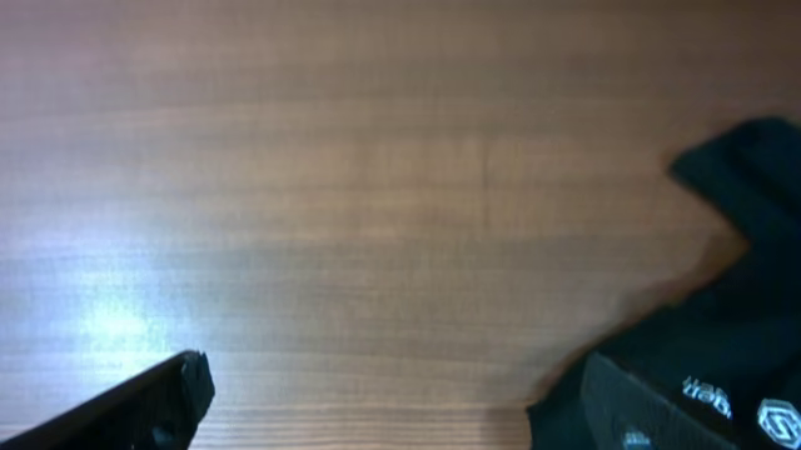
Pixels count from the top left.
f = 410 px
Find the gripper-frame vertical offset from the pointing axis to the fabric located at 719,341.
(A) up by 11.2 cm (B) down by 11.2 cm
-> B
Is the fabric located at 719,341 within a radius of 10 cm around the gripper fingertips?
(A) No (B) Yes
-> A
